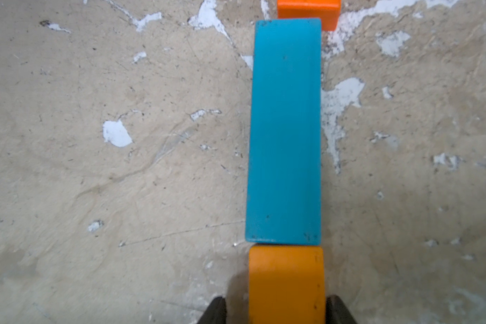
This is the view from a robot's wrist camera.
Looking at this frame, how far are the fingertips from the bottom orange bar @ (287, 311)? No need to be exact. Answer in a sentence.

The straight-line distance between the gripper tips and the bottom orange bar @ (287, 311) is 0.01 m.

